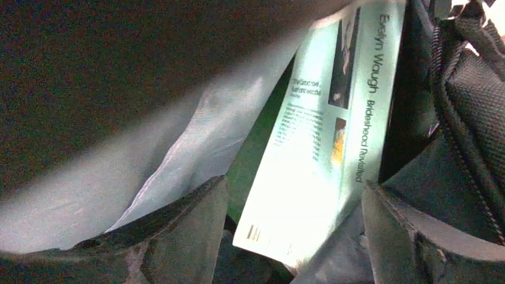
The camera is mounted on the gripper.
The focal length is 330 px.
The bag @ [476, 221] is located seventy-five millimetres from the end effector's fingertips.
